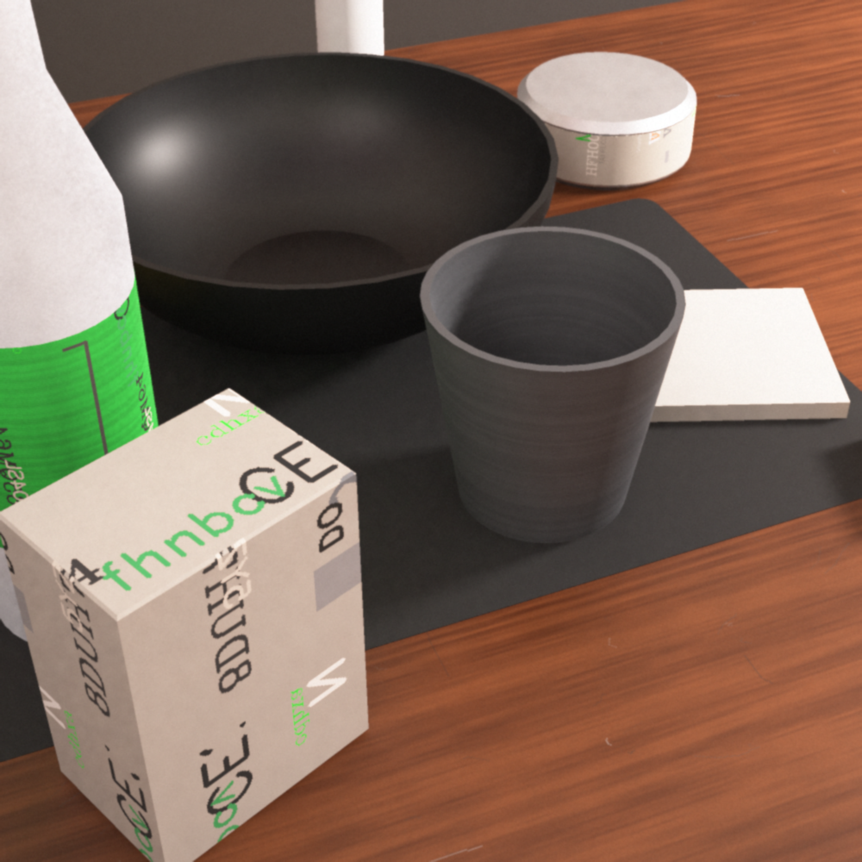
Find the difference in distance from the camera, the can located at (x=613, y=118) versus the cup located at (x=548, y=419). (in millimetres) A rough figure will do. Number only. 217
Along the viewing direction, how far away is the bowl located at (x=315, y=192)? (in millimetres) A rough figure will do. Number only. 657
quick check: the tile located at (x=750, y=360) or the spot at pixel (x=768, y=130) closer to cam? tile located at (x=750, y=360)
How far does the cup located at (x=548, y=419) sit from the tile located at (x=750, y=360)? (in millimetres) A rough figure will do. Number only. 145
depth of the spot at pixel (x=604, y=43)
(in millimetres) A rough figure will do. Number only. 812
